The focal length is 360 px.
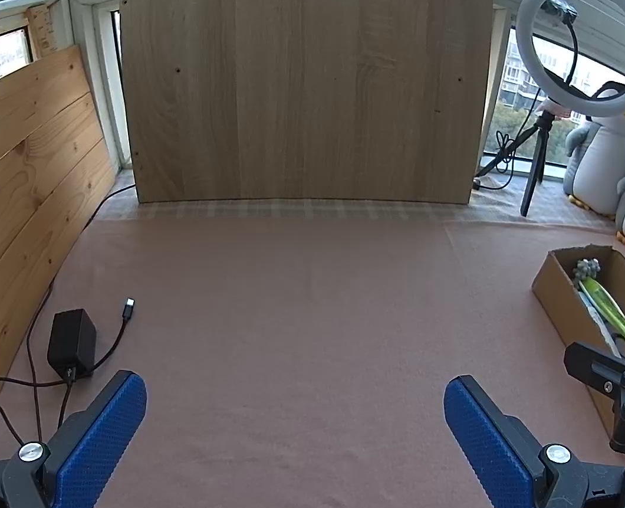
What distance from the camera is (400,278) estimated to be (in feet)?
1.426

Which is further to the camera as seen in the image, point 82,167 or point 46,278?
point 82,167

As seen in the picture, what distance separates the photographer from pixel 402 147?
0.523 meters

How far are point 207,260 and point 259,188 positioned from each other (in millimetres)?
156

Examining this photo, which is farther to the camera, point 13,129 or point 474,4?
point 474,4

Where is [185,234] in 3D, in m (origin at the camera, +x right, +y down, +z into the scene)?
(-0.176, -0.028, 0.481)

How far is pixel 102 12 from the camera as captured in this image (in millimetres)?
425

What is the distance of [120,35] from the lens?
1.322ft

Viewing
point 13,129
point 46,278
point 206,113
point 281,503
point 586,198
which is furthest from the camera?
point 586,198

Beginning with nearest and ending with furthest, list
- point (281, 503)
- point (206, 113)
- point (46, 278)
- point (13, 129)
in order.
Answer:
point (281, 503) → point (13, 129) → point (46, 278) → point (206, 113)

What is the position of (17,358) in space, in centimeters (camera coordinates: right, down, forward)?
(-34.0, 11.8, 30.4)

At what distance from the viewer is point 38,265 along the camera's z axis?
37.0 cm

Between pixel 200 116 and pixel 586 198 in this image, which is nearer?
pixel 200 116

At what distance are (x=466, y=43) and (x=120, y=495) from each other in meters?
0.681

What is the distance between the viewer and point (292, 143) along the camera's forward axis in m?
0.512

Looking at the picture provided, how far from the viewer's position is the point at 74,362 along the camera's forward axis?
0.281 m

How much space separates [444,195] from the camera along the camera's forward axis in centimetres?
56.5

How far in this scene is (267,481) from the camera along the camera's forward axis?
0.251m

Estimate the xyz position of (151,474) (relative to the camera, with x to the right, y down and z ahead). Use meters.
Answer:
(-0.134, 0.185, 0.242)

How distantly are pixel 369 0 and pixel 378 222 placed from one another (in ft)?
1.059

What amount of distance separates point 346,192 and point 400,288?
0.197 metres

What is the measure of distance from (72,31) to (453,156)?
654 millimetres

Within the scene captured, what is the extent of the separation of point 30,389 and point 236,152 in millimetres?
418
